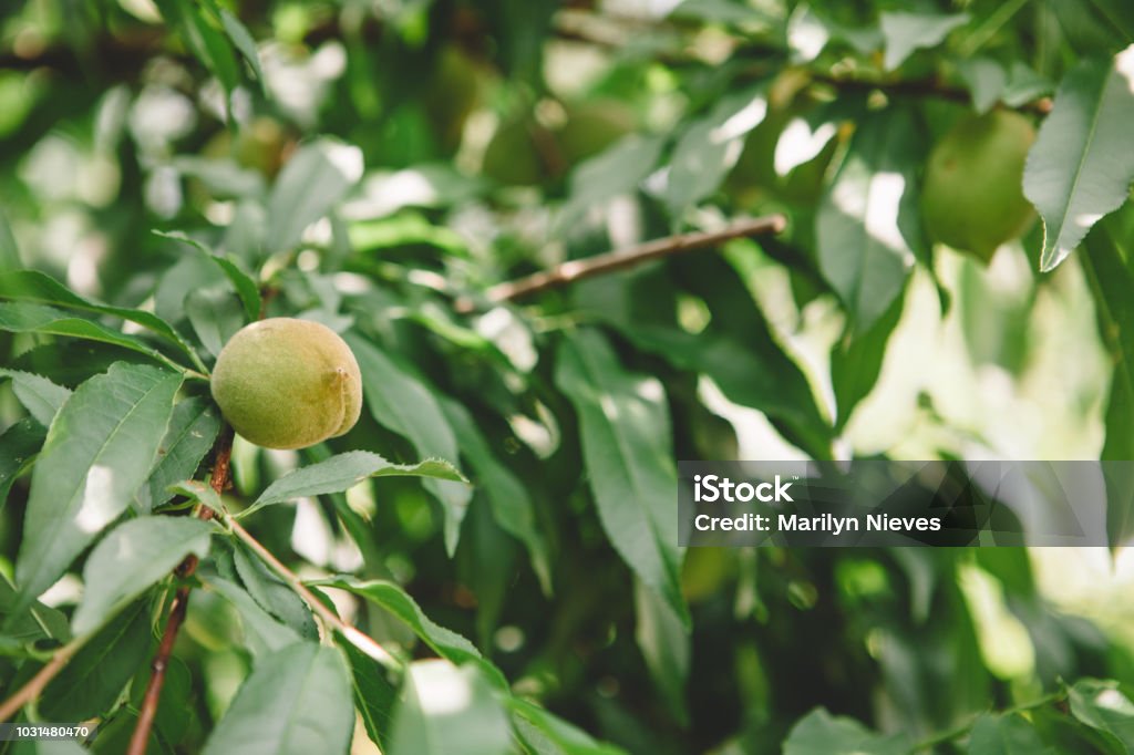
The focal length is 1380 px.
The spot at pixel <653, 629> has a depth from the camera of 22.2 inches.
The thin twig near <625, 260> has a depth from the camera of 22.5 inches.
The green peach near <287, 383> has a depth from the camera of 16.7 inches.
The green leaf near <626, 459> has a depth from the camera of 20.0 inches.
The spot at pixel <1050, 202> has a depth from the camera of 17.5 inches.
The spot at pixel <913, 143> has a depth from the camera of 21.6 inches.
